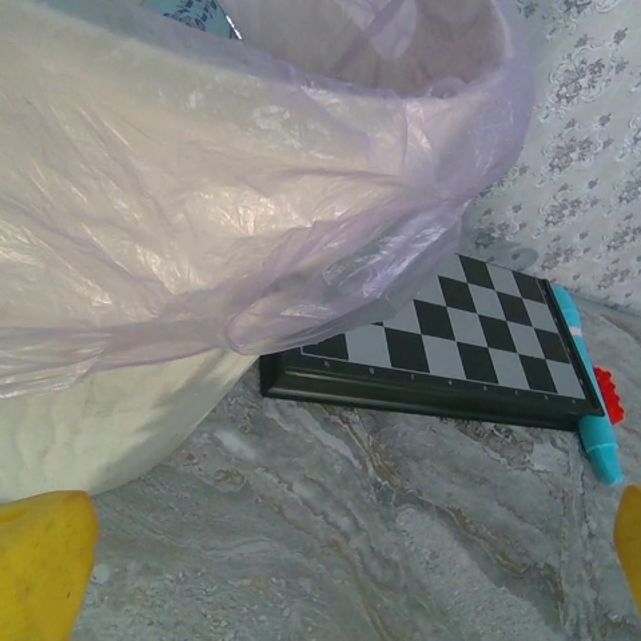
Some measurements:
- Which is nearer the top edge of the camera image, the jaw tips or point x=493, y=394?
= point x=493, y=394
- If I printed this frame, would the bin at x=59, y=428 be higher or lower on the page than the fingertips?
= higher
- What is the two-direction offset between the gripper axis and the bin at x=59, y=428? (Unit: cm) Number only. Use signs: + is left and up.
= (+11.2, -5.1)
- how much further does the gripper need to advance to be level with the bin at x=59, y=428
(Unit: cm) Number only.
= 9.2
